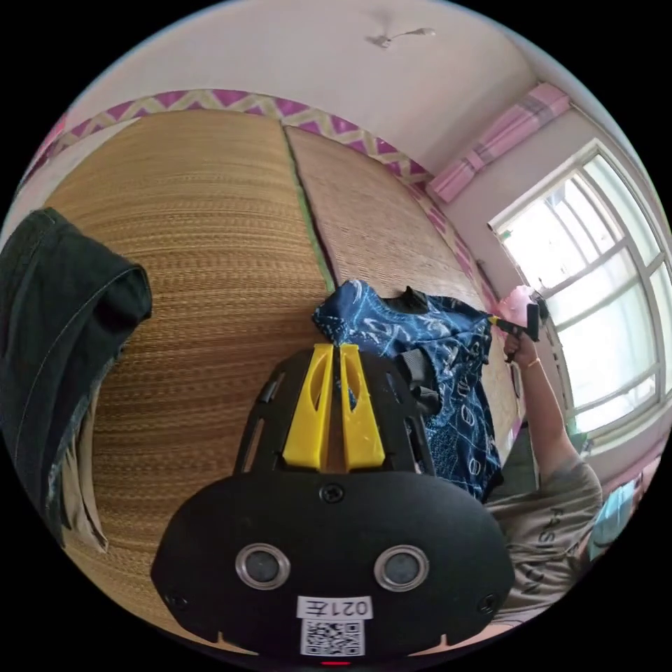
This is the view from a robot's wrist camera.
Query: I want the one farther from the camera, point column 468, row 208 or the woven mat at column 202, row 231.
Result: I'd go with point column 468, row 208.
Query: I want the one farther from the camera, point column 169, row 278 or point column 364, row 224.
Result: I'd go with point column 364, row 224.
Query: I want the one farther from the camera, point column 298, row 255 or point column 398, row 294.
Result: I'd go with point column 398, row 294.
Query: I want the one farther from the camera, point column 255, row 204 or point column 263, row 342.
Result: I'd go with point column 255, row 204.
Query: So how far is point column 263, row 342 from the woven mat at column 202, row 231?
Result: Approximately 32.7 cm.
